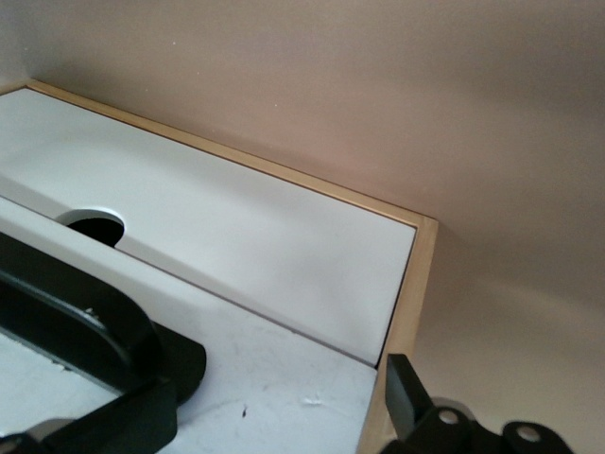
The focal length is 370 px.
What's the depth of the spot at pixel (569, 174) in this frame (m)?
About 0.185 meters from the camera.
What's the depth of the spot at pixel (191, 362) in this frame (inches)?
The camera is 5.7 inches from the spot at pixel (191, 362).
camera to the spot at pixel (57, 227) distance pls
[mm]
It's about 189 millimeters away.
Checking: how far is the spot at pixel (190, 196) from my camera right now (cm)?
About 22.3 centimeters from the camera.
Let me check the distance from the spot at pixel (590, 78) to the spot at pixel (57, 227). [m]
Estimated: 0.263 meters.
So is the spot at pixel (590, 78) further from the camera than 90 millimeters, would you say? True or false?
True.
